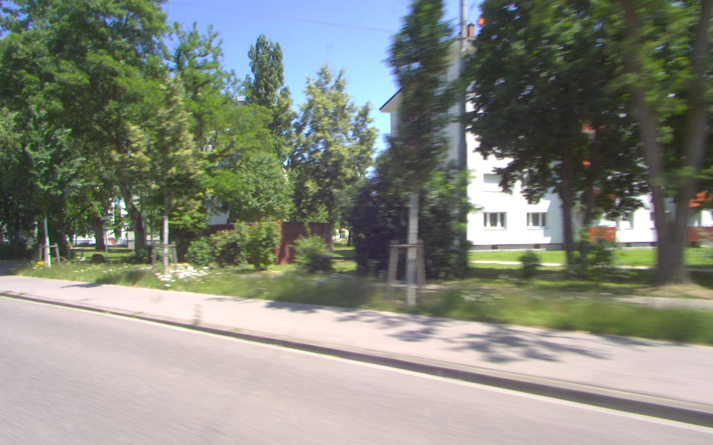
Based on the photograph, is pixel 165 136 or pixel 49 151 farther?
pixel 49 151

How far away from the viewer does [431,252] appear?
12.4 meters

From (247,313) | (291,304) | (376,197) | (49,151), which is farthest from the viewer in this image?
(49,151)

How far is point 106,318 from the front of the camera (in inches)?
332

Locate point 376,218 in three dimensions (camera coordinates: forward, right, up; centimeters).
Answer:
(1367, 65, 13)

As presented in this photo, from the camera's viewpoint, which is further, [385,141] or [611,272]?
[611,272]

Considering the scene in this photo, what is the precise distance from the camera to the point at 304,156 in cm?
2433

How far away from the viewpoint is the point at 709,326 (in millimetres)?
5784

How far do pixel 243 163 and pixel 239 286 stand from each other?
99.4ft

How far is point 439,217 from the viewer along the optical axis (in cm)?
1269

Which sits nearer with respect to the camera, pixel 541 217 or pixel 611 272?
pixel 611 272

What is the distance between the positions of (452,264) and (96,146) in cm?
2376

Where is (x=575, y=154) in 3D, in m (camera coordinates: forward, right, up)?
(16.55, 8.70, 2.60)

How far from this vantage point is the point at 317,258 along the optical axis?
15.5 metres

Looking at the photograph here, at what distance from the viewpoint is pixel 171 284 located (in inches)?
482

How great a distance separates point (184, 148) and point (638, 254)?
95.9ft

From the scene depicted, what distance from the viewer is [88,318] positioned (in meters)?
8.38

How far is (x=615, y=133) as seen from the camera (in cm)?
1517

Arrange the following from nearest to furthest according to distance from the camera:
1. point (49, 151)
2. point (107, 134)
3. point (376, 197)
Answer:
1. point (376, 197)
2. point (49, 151)
3. point (107, 134)

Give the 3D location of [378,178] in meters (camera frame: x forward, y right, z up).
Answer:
(13.15, 0.70, 1.31)

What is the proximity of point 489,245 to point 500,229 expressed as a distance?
152 cm

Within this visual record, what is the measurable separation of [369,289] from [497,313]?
2.92 m

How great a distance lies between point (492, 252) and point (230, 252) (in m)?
18.2
